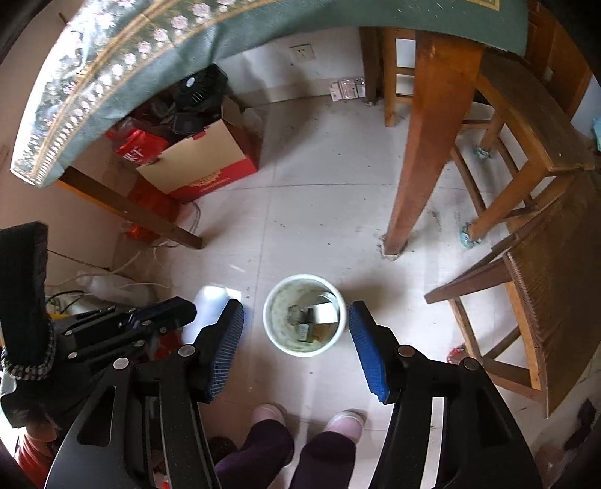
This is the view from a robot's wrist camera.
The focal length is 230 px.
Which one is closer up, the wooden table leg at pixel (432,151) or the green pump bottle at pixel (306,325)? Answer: The wooden table leg.
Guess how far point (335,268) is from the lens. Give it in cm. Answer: 66.5 centimeters.
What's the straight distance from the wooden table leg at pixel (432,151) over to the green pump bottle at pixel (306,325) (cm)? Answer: 49.5 centimeters.
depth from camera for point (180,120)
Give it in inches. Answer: 21.8 inches.
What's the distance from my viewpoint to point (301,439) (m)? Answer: 0.537 meters.
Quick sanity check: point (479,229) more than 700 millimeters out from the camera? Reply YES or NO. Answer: NO.
